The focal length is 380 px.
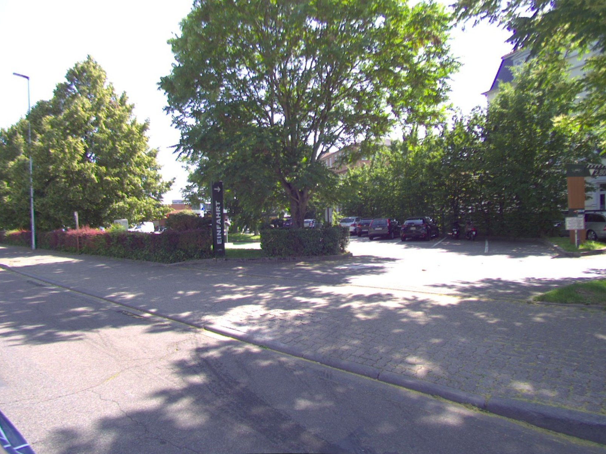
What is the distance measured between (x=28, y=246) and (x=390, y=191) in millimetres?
26124

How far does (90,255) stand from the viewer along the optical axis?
55.8 ft

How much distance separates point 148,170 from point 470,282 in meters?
22.6

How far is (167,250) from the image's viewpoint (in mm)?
12901

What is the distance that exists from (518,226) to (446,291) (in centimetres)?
1623

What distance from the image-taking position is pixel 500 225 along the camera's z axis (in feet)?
72.2

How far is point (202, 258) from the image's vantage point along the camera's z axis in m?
13.1

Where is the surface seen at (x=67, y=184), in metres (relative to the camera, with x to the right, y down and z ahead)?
(-13.48, -2.39, 21.14)

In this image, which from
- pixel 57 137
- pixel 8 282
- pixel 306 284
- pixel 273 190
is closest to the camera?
pixel 306 284

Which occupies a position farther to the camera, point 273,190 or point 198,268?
point 273,190

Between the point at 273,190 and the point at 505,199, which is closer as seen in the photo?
the point at 273,190

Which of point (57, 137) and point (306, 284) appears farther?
point (57, 137)

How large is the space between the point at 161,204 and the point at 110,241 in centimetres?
1008

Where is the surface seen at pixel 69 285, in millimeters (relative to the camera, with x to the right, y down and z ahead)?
(-6237, 1525, 9867)

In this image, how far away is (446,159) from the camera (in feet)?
78.0

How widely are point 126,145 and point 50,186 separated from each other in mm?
5578

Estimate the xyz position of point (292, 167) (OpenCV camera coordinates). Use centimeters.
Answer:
(-37, -207, 1355)

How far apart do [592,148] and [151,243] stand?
64.4ft

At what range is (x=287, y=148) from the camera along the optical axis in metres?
17.5

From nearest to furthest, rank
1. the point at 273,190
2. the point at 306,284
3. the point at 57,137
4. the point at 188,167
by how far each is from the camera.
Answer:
the point at 306,284, the point at 273,190, the point at 57,137, the point at 188,167

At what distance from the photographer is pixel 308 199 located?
16022 millimetres

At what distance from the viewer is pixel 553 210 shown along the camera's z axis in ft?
61.5

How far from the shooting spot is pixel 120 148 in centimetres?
2203
